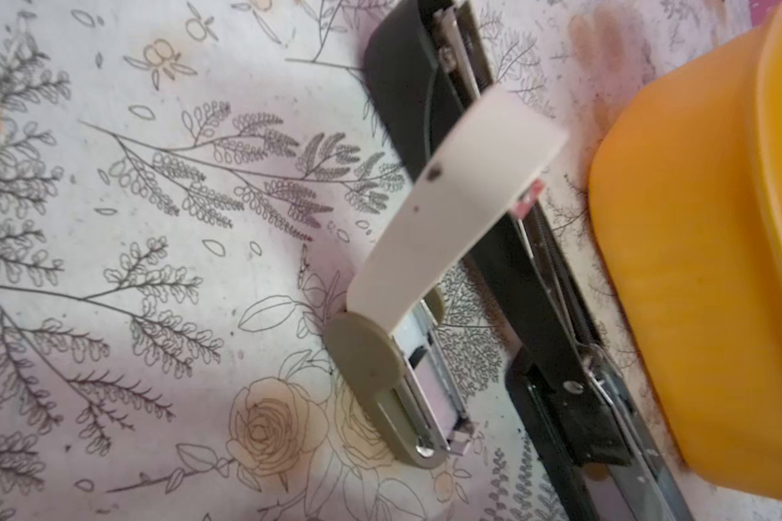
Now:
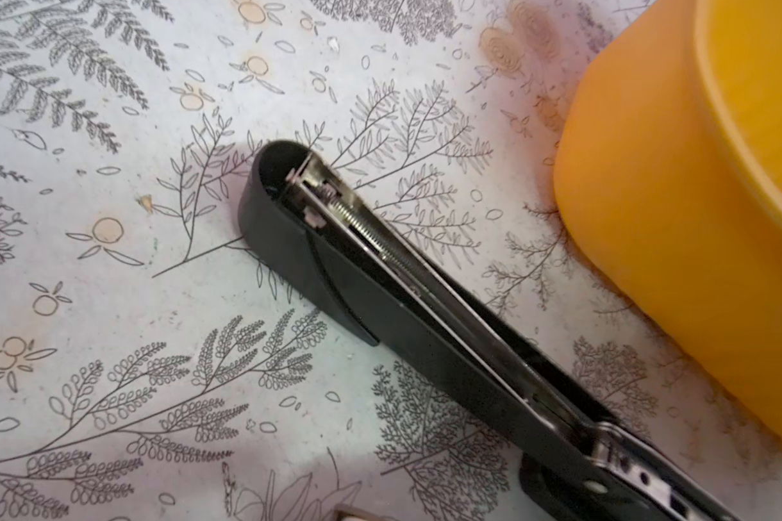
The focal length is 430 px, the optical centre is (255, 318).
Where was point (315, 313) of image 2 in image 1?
[399, 165]
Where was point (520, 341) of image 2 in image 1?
[557, 251]
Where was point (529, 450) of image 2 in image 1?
[528, 344]
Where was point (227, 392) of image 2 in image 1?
[320, 189]
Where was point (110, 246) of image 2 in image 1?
[258, 11]
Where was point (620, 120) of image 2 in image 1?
[670, 122]
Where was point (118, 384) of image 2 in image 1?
[239, 133]
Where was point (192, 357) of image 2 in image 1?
[300, 145]
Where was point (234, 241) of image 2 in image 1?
[354, 70]
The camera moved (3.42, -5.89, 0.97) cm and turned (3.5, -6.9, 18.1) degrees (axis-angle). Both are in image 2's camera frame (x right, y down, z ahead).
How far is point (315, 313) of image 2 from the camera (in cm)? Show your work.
Match in image 1: (399, 165)
Lens distortion: small, but non-square pixels can throw off triangulation
Depth by eye ≈ 14.7 cm
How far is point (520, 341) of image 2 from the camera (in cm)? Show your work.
Match in image 1: (557, 251)
Lens distortion: small
Without the rotation = (557, 251) rotated by (-3.5, 6.9, -18.1) degrees = (599, 166)
Shift in y = 166 - 341 = -175 px
Pixels from centre = 166 - 318 = -152 px
Depth = (focal length · move down - pixels from centre · move ahead) / shift = (430 · (-5.89) - (-152) · 0.97) / (-175) = (-2532.7 - (-147.44)) / (-175) = -2385.26 / (-175) = 13.6 cm
